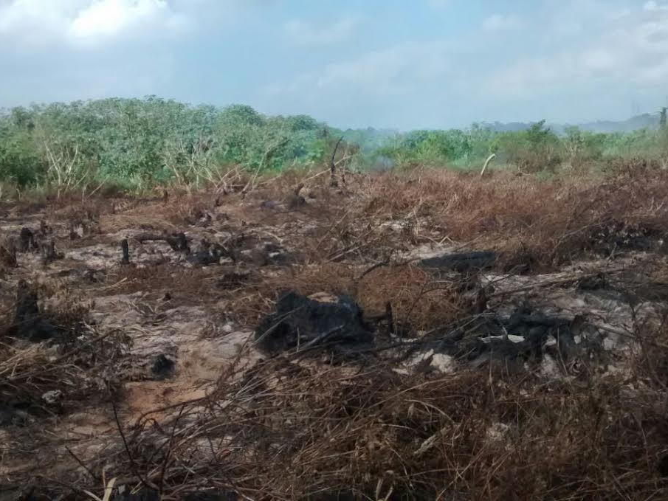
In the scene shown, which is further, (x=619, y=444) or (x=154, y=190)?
(x=154, y=190)

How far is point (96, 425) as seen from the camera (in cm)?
325

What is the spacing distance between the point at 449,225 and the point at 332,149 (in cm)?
474

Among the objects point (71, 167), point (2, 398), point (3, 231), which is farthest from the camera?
point (71, 167)

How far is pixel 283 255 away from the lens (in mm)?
6257

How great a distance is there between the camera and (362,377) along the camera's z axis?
10.2 ft

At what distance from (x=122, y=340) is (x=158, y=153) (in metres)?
7.11

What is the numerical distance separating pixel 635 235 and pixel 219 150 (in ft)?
22.2

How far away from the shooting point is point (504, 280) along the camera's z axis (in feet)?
16.5

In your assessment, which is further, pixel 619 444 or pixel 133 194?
pixel 133 194

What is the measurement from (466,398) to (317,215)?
17.0 ft

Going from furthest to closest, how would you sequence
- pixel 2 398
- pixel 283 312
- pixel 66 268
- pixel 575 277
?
pixel 66 268, pixel 575 277, pixel 283 312, pixel 2 398

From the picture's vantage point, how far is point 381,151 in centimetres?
1359

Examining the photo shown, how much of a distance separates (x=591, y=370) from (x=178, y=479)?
179cm

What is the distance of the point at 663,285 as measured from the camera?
4578 millimetres

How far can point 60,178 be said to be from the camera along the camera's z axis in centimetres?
1005

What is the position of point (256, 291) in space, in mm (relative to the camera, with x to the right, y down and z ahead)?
(-524, 275, 5060)

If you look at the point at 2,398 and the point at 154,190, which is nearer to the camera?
the point at 2,398

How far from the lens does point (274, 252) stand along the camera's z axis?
654 cm

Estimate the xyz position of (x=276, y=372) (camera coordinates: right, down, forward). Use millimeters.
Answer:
(-249, 531, 3235)

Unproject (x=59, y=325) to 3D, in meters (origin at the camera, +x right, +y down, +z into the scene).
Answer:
(-1.56, 0.42, 4.27)

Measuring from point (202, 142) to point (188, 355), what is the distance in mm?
7189

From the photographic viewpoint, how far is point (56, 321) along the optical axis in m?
4.30
